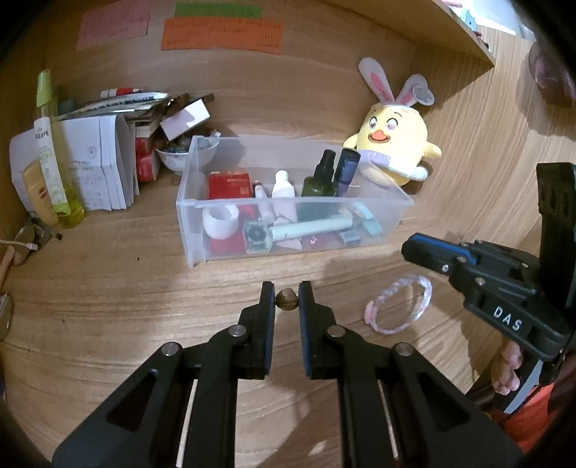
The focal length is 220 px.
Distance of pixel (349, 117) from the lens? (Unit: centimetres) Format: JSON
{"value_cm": 43.2}
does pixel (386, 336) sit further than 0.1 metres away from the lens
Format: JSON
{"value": true}
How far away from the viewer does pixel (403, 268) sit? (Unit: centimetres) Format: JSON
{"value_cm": 25.8}
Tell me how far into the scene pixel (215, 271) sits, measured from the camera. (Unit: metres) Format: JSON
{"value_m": 0.208}
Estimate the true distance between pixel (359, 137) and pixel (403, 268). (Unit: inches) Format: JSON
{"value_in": 11.5}
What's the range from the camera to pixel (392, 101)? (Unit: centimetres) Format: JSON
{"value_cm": 36.2}
